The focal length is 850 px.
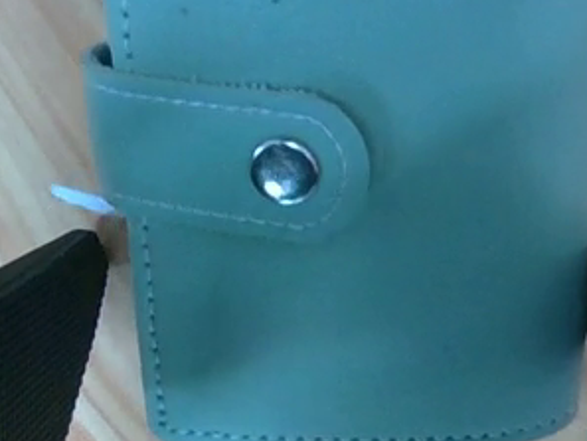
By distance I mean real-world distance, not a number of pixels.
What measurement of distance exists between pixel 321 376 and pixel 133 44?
0.188ft

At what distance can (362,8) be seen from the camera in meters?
0.110

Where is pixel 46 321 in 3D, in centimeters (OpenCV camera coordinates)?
(-3.5, 1.4, 12.9)

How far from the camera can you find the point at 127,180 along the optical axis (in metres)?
0.125

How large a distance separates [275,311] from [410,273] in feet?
0.069

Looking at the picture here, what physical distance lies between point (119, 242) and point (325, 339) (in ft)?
0.152

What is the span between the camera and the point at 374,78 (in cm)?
11.4

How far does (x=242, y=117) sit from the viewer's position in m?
0.115

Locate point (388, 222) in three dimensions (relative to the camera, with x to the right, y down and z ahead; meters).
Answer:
(0.014, 0.000, 0.122)

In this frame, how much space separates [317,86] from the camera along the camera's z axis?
11.5 centimetres

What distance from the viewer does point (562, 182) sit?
0.122 meters

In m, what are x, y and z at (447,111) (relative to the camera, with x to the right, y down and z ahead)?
(0.021, -0.015, 0.115)

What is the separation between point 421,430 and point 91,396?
0.225 ft

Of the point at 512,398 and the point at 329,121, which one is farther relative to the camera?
the point at 512,398

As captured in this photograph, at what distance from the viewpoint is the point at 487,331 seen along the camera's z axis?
0.425 feet

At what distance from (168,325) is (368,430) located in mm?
35

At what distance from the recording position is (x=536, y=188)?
0.121 metres

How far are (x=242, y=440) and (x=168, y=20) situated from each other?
68 millimetres

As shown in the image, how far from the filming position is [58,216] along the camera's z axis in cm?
15.6
